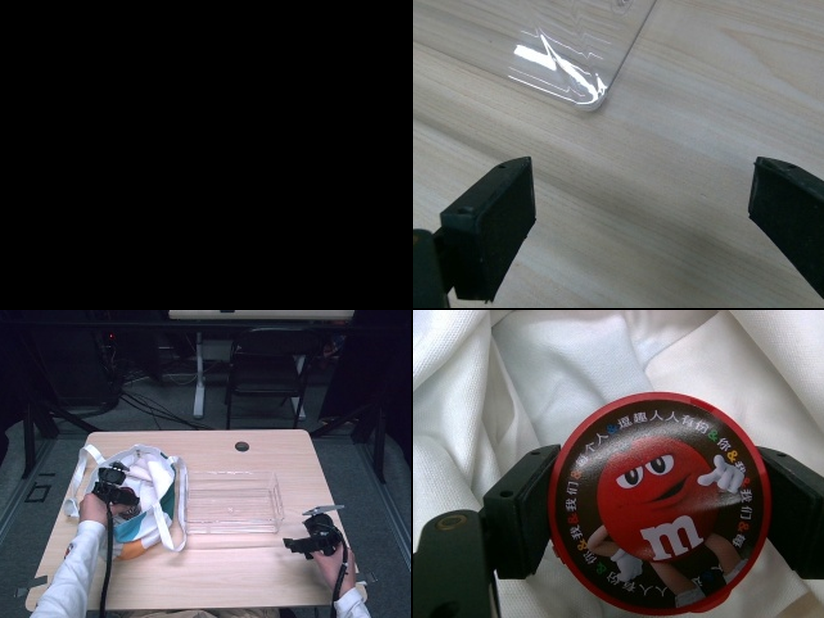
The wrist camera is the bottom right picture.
how far past the round red tin at (659, 502) is the surface at (433, 480), depth-wise
Reply in plain English. In this image, the surface at (433, 480) is behind the round red tin at (659, 502) by roughly 4.4 centimetres.
how far past the surface at (611, 414) is the surface at (569, 330), depth-wise
Reply in plain English. In this image, the surface at (569, 330) is behind the surface at (611, 414) by roughly 8.8 centimetres.
how far past the surface at (708, 478) is the surface at (462, 386), depth-wise
Reply in plain English. In this image, the surface at (462, 386) is behind the surface at (708, 478) by roughly 5.6 centimetres.
how far past the surface at (580, 445) is the surface at (431, 360), depth-wise
Reply in plain English. In this image, the surface at (431, 360) is behind the surface at (580, 445) by roughly 4.3 centimetres.
Find the real distance, not the image one, between the surface at (462, 386) and the round red tin at (659, 502). Reply in plain English. The vector from the surface at (462, 386) to the round red tin at (659, 502) has a length of 10.5 centimetres.
